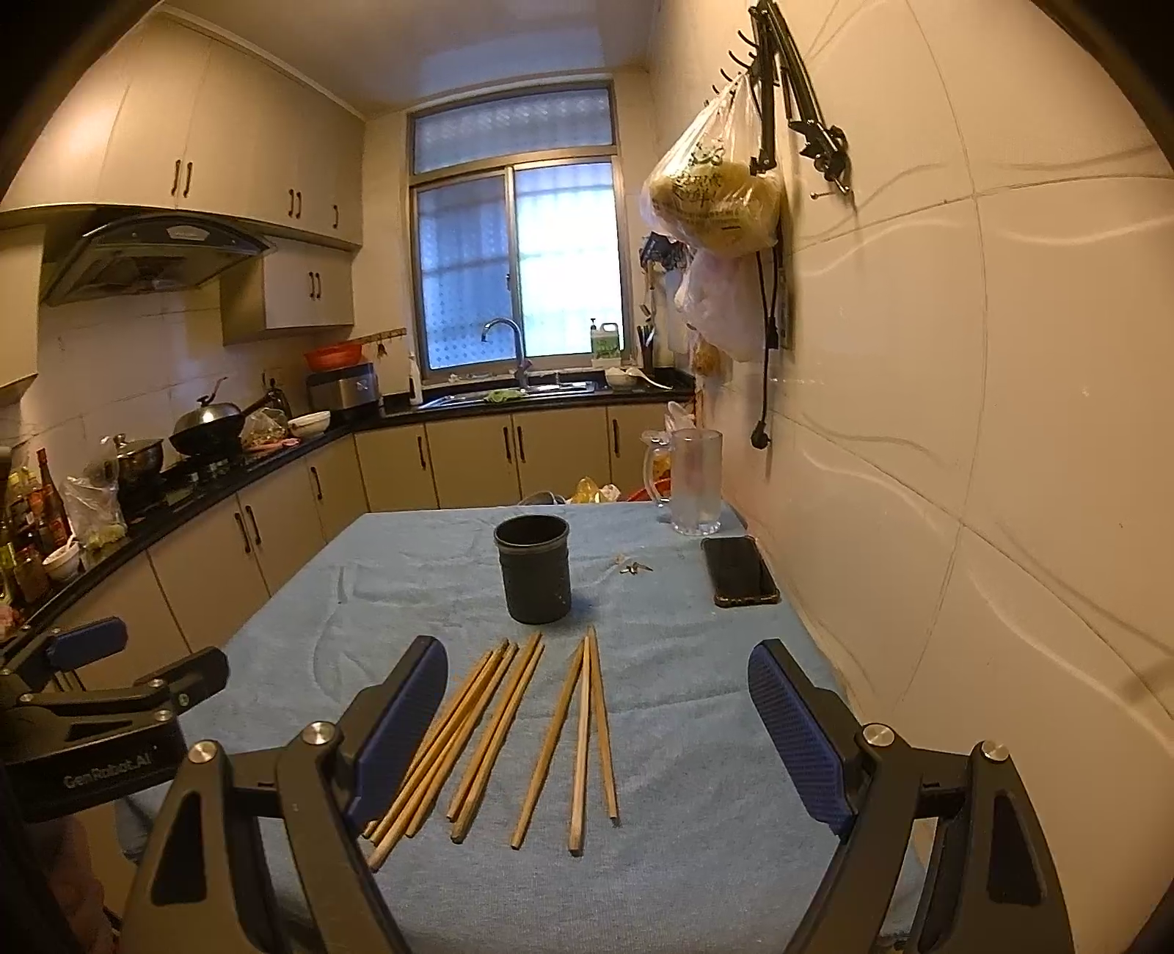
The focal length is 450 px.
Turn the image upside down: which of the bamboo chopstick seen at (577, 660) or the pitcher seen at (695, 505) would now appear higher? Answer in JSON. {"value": "the bamboo chopstick"}
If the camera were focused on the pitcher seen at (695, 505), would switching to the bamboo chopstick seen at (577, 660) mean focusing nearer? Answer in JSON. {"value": "yes"}
